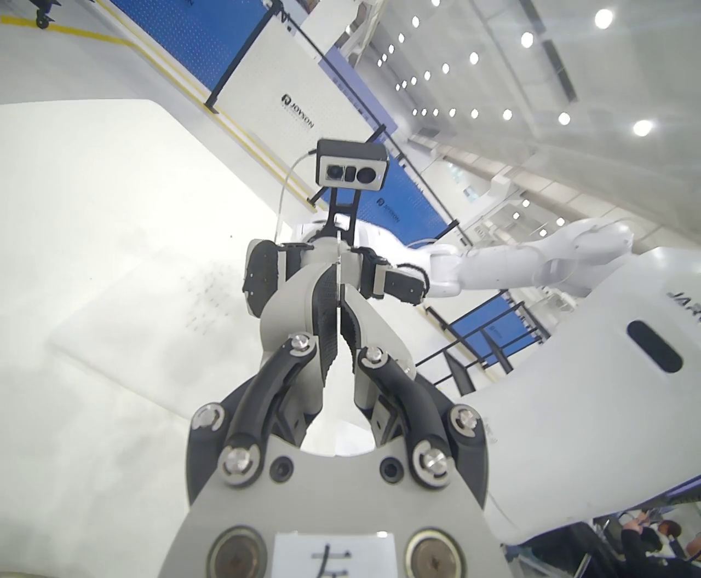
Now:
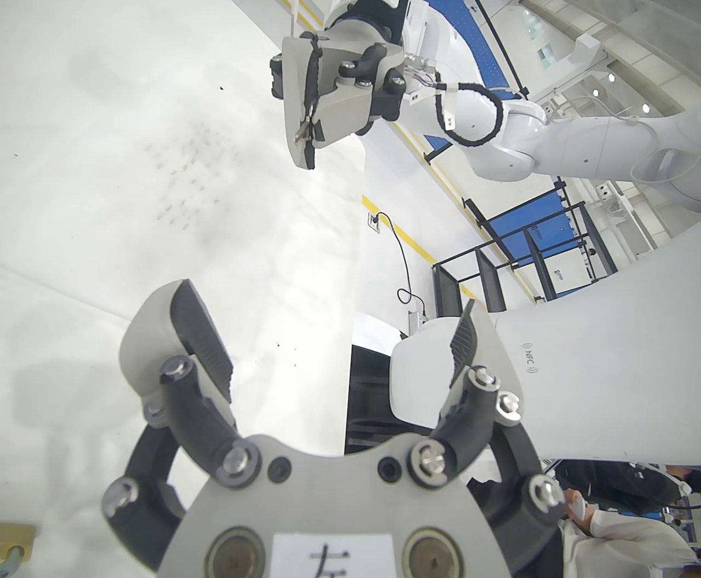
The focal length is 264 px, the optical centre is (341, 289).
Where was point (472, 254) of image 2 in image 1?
[441, 355]
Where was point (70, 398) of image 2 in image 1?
[107, 468]
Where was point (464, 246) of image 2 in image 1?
[433, 348]
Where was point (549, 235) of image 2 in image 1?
[505, 333]
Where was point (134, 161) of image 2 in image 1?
[173, 286]
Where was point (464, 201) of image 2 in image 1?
[426, 309]
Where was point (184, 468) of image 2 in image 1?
hidden
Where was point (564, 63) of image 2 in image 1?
[485, 197]
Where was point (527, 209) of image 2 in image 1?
[482, 312]
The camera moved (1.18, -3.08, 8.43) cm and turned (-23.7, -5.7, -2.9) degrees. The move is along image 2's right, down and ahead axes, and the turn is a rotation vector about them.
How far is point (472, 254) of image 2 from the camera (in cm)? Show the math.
Match in image 1: (441, 355)
Lens distortion: small
Corrected for the turn = (441, 355) rotated by (23.7, 5.7, 2.9) degrees = (469, 250)
Disparity in y = 250 - 254 = -4 px, too small to triangulate
Depth by eye ≈ 344.6 cm
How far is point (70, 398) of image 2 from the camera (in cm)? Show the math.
Match in image 1: (107, 468)
Lens distortion: too large to triangulate
Depth by eye ≈ 15.6 cm
